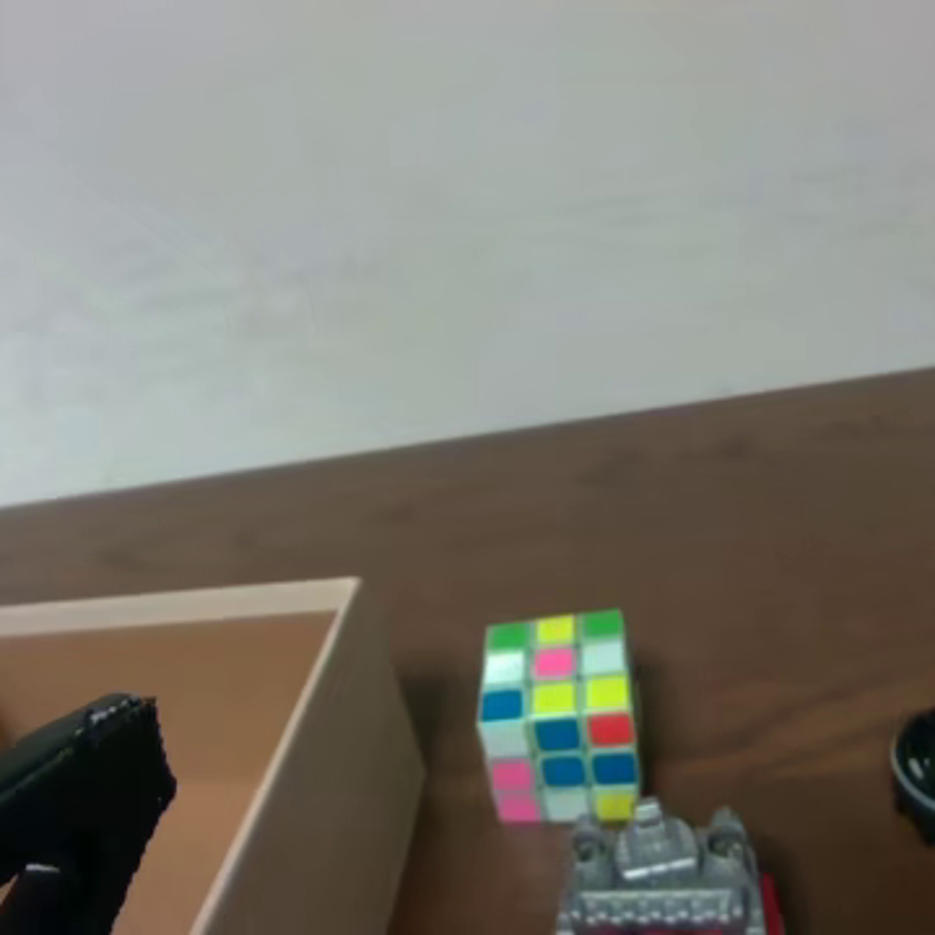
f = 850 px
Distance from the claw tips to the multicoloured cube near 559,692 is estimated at 209 millimeters.
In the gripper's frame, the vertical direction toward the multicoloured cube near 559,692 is down.
